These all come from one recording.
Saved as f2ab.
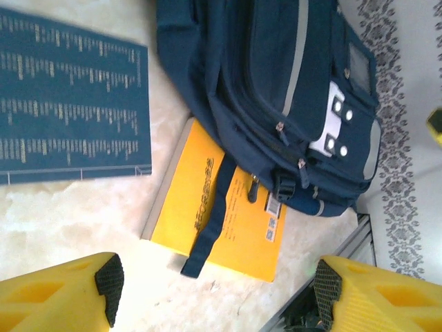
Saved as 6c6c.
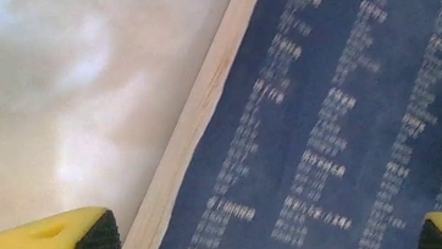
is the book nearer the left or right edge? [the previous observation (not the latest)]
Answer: left
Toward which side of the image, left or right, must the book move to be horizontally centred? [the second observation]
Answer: left
